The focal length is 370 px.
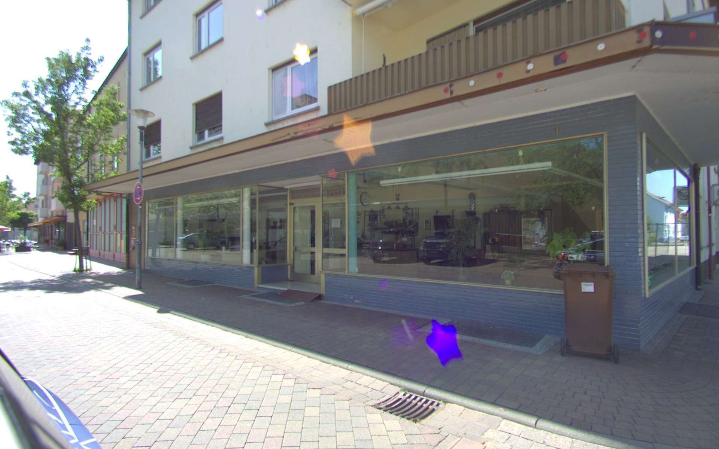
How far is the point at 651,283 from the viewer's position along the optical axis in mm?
4737

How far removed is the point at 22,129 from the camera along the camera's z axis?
13896 millimetres

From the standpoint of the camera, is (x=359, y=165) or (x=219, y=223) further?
(x=219, y=223)

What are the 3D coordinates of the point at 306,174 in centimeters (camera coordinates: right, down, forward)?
(-107, -107, 848)

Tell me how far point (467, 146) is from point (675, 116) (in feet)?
10.1

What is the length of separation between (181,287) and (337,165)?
5.86 m

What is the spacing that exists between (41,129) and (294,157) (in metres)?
12.3

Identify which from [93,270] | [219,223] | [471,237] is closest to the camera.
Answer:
[471,237]

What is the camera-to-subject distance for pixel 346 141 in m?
7.17

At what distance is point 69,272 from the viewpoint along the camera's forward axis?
14694 mm

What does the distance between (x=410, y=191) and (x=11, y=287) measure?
12082mm

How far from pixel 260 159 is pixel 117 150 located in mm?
11514

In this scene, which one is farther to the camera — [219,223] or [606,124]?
[219,223]

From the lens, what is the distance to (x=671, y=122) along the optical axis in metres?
6.01

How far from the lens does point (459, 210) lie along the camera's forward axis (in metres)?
11.7

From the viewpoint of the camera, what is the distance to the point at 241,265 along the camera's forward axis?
1153 centimetres

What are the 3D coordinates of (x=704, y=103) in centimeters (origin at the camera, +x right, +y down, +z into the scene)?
(480, -159, 512)

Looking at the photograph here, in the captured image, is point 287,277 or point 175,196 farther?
point 175,196

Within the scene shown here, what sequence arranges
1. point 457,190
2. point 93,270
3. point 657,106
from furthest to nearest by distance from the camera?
point 93,270 > point 457,190 > point 657,106

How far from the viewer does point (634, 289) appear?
4585 millimetres

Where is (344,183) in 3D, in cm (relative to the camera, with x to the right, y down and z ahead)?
(-22, -96, 927)

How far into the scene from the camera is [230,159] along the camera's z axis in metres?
8.56

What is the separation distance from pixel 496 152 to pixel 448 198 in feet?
19.6
